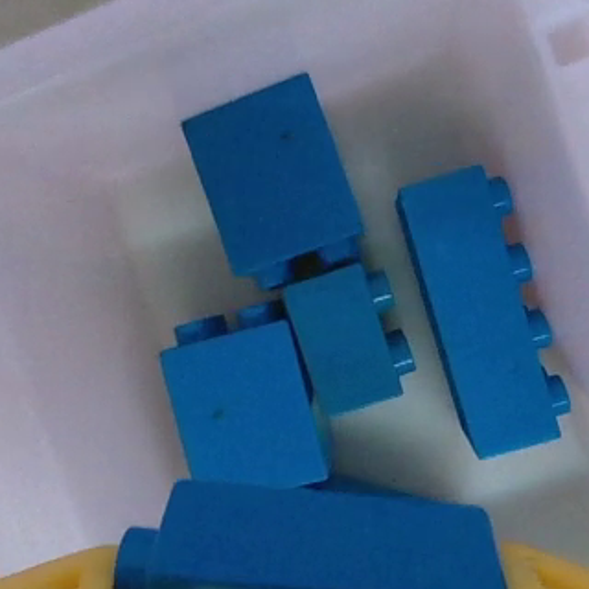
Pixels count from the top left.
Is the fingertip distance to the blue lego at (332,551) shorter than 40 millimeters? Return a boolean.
True

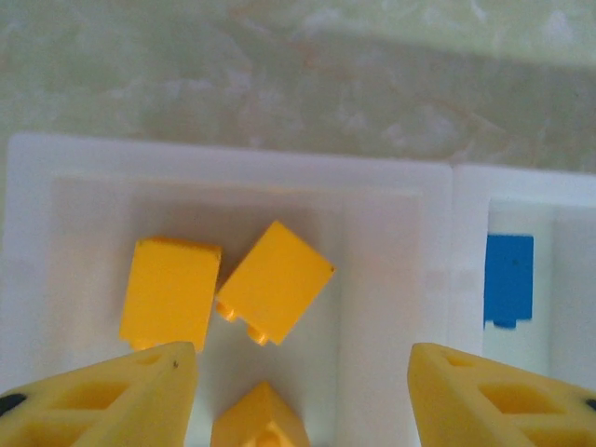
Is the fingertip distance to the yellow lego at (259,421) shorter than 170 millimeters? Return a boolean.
True

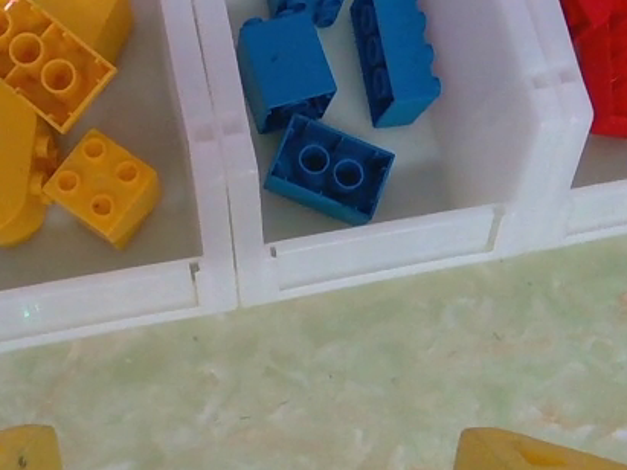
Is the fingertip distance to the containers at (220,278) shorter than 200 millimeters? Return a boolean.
True

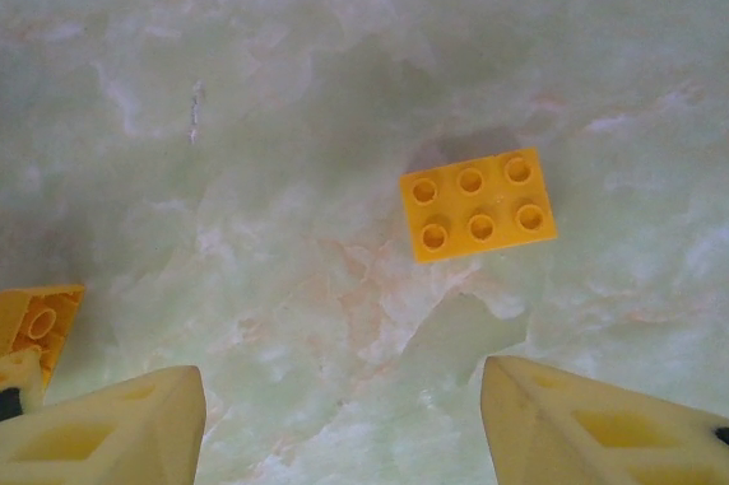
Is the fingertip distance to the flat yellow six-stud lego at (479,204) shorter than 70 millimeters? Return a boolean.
False

